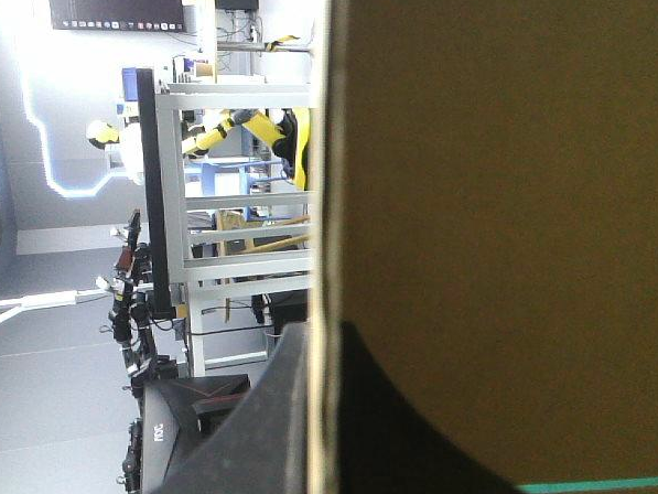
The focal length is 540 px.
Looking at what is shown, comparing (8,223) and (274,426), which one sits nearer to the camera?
(274,426)

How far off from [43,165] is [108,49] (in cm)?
119.8

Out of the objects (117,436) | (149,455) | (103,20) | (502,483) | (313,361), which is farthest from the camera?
(103,20)

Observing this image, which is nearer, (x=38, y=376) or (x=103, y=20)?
(x=38, y=376)

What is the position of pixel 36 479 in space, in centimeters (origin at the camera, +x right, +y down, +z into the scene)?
(-123.1, 97.7, 234.2)

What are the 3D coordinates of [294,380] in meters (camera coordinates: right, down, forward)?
(-0.006, 0.022, 0.092)

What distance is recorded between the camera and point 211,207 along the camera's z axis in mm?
2422

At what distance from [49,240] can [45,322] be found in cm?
174.7

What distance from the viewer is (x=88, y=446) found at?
8.225 feet

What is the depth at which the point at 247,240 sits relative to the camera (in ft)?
7.587

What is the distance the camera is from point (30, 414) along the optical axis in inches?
106.08

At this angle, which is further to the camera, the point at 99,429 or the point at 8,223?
the point at 8,223

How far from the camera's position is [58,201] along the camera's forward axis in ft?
16.396

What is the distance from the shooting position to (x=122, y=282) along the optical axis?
1812mm

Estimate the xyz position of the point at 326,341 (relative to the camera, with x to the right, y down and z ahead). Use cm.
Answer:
(0.0, 1.8, 10.6)

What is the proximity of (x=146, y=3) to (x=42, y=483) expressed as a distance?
3.970 meters

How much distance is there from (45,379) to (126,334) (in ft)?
4.339

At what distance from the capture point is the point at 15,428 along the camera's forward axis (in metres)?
2.603

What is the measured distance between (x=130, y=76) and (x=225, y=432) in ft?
6.928

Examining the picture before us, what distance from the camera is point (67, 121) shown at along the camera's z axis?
4794 millimetres

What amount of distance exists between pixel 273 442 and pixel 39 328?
3749mm

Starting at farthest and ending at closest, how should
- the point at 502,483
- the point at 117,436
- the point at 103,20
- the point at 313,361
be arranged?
the point at 103,20
the point at 117,436
the point at 313,361
the point at 502,483

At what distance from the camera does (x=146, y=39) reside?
188.32 inches
